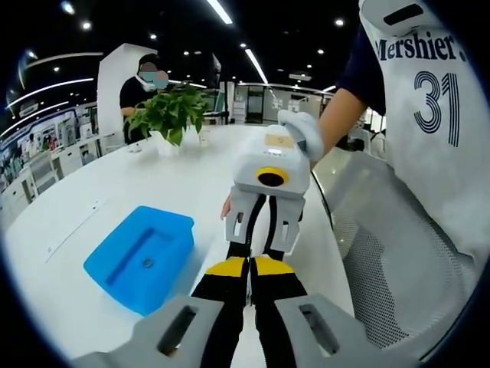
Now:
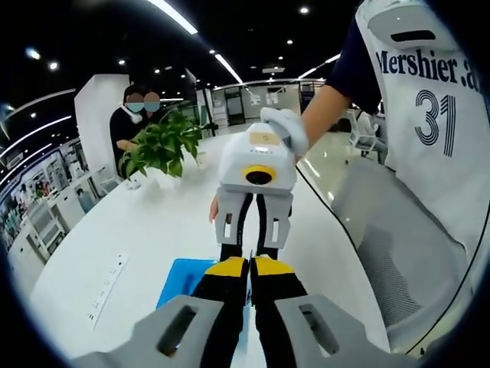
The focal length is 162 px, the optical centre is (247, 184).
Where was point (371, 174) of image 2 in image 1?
[371, 170]
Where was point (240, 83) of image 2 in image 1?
[264, 84]
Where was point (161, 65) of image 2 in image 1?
[191, 48]
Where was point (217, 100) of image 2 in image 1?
[240, 95]
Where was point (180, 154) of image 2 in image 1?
[183, 124]
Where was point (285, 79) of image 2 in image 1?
[310, 89]
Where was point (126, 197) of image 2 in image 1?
[125, 158]
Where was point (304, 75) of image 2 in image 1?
[329, 89]
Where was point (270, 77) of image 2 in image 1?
[296, 83]
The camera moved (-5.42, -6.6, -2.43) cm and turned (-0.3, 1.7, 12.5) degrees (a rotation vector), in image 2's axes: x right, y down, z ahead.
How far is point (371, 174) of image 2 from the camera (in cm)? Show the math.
Same point in image 1: (371, 170)
Lens distortion: too large to triangulate
Depth by eye ≈ 31.0 cm
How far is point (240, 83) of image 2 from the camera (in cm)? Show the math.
Same point in image 1: (264, 84)
Lens distortion: too large to triangulate
Depth by eye ≈ 510.0 cm
